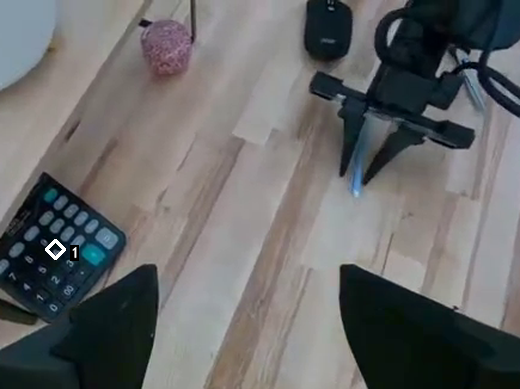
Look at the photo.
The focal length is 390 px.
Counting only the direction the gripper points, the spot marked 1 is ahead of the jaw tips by 0.28m.
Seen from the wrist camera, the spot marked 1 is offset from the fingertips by 0.18m to the left.
